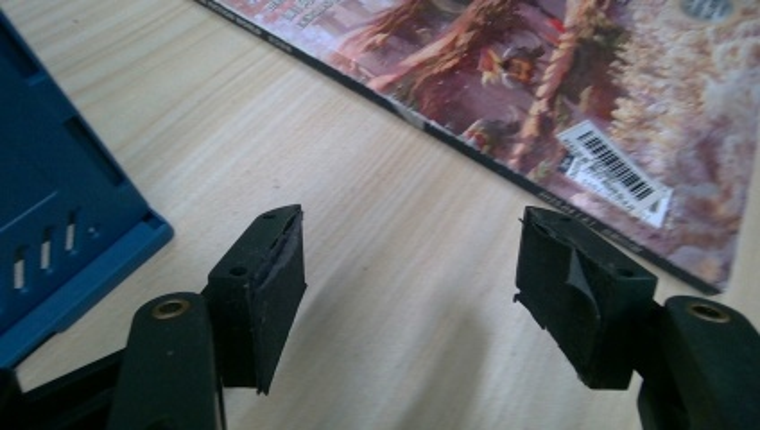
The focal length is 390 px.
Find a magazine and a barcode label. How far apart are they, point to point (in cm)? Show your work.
Magazine: pixel (592, 94), depth ~ 16.5 cm
Barcode label: pixel (599, 167), depth ~ 14.7 cm
Gap across the image ~ 3.4 cm
Depth gap = 16.5 - 14.7 = 1.8 cm
Straight-line distance = sqrt(gap across the image**2 + depth gap**2) = sqrt(3.4**2 + 1.8**2) = 3.8 cm
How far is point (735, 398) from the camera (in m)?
0.047
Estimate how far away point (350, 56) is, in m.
0.160
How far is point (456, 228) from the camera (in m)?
0.134
